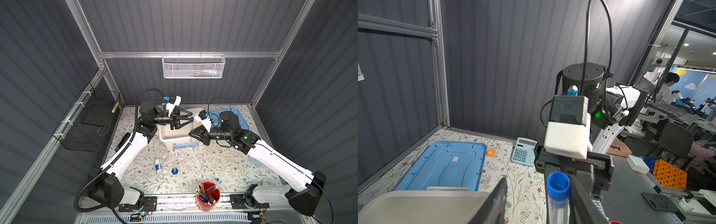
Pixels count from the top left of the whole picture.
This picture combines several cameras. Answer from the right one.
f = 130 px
- please estimate depth for the cap at [558, 186]
Give it in metres.
= 0.092
- Does the cap at [558, 186] lie on the left-hand or right-hand side of the gripper?
= right
